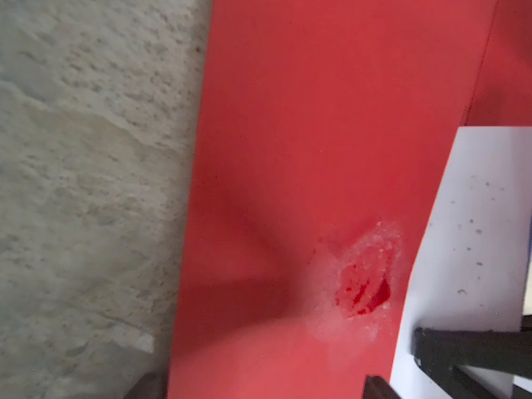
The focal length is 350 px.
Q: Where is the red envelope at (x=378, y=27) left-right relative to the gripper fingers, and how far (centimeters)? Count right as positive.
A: 3.5
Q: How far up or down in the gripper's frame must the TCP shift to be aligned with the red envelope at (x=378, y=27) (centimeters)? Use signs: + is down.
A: -8.1
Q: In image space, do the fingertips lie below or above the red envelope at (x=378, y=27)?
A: below
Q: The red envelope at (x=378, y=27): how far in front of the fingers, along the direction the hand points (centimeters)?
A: 5.1
